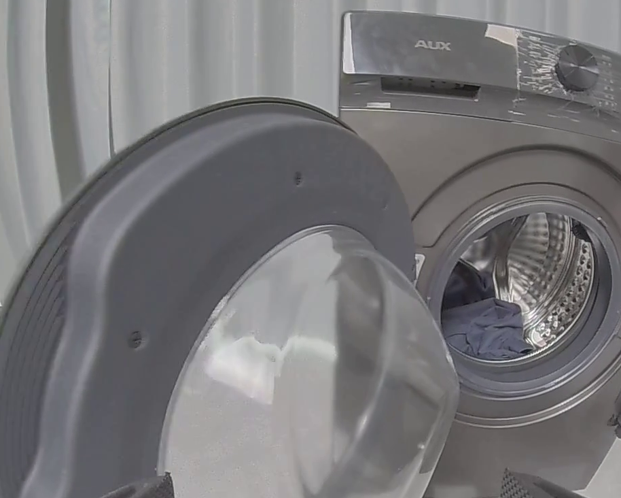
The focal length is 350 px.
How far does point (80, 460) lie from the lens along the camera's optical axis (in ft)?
0.397

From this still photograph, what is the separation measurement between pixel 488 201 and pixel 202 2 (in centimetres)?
95.5

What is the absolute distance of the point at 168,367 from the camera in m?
0.158

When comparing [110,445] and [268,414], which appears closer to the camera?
[110,445]

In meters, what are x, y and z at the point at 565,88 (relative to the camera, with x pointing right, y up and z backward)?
(0.310, 0.211, -0.363)

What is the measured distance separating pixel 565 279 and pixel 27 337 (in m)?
0.787

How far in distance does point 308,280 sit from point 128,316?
0.110 meters

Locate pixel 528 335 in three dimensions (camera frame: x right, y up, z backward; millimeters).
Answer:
(442, -166, -625)

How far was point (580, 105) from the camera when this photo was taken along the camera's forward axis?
366 mm

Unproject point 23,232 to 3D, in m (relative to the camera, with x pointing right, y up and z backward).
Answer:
(-1.061, 0.094, -1.111)

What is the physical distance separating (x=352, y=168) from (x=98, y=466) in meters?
0.243

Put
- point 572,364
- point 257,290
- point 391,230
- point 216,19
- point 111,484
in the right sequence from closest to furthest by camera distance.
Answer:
point 111,484, point 257,290, point 391,230, point 572,364, point 216,19

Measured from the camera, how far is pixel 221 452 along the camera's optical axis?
6.68 inches

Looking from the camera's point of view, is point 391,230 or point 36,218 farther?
point 36,218

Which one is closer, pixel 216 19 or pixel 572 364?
pixel 572 364

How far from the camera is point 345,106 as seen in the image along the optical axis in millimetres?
424

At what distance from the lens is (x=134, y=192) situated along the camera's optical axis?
14.6 centimetres

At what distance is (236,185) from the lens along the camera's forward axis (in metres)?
0.178

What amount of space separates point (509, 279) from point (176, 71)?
104.7 centimetres

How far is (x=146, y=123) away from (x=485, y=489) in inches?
50.98

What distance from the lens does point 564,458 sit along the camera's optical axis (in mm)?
517

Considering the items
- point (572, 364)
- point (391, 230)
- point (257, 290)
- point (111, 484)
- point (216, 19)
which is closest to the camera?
point (111, 484)

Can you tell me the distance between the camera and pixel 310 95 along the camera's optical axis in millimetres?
957
